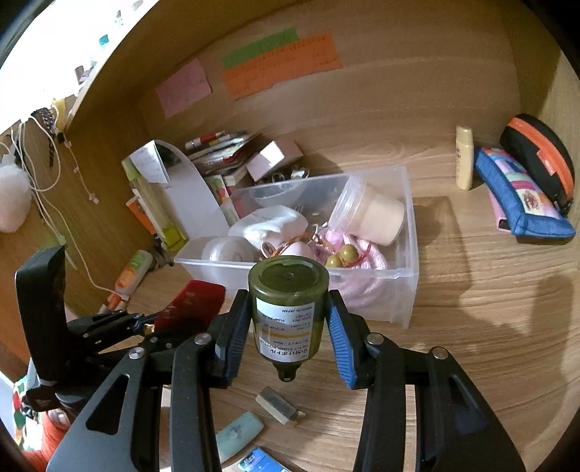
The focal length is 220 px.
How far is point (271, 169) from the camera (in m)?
0.34
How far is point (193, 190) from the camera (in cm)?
35.4
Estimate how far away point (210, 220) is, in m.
0.30
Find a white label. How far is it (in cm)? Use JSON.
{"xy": [282, 328], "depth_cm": 9.8}
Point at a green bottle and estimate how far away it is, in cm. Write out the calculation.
Location: (289, 287)
Edge pixels: (252, 318), (323, 318)
Apparent size = 323 - 252 = 71 px
Real size ≈ 3.5 cm
Depth = focal length · real size / apparent size = 220 · 3.5 / 71 = 10.8 cm
